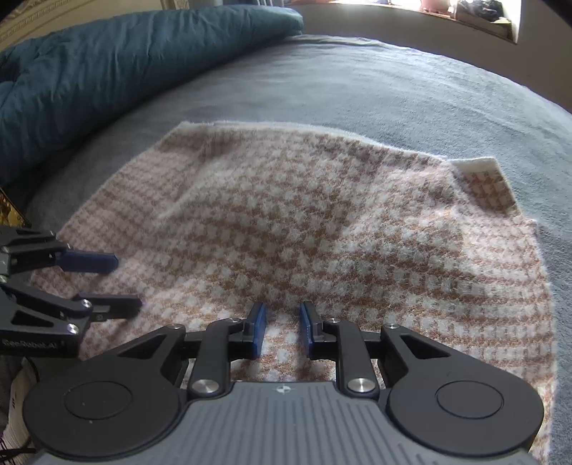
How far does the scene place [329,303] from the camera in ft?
0.514

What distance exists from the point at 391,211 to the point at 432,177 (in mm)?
58

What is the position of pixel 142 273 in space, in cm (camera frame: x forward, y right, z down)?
(19.1, -11.3, 2.2)

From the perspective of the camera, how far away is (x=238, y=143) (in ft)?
0.785

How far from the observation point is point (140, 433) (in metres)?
0.039

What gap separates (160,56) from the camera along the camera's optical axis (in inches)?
19.01

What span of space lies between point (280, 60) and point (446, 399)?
0.769 metres

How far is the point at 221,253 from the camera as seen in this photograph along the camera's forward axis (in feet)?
0.600

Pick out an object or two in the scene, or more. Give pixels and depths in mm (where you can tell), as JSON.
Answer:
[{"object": "grey-blue blanket", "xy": [393, 89], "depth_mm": 414}, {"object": "window sill", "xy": [464, 18]}, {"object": "bunched teal duvet", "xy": [107, 63], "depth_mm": 406}, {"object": "beige-and-white houndstooth knit garment", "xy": [321, 232], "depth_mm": 180}]

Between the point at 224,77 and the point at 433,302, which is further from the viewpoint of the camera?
the point at 224,77

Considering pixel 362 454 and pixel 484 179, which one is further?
pixel 484 179

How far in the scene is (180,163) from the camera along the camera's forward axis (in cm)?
26.6

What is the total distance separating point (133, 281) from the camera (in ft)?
0.617

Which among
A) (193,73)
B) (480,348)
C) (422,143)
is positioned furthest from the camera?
(193,73)

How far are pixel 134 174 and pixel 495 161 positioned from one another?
1.277 ft

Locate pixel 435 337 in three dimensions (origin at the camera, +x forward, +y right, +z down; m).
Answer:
(0.132, 0.088, 0.053)

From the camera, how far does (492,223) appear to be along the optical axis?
6.94 inches

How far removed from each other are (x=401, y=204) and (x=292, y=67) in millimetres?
543
